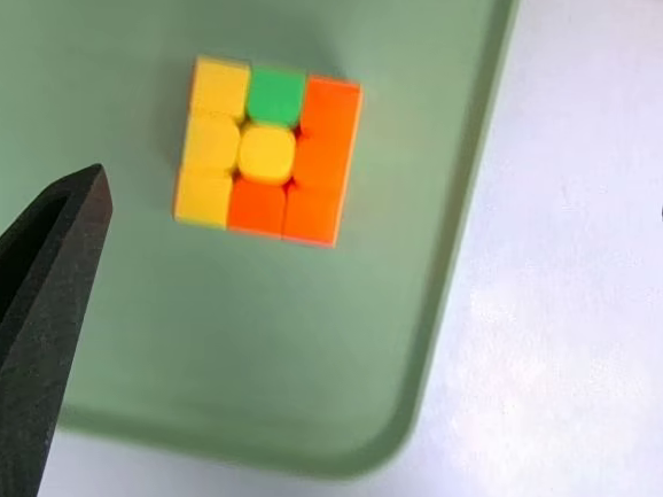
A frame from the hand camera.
Input: I need the width of the puzzle cube near (x=268, y=152). A rough figure will do. Spell it out.
Output: six centimetres
Input: From where this photo was taken, how far away is the puzzle cube near (x=268, y=152)? A rough figure will do. Spell it out.
Output: twenty-five centimetres
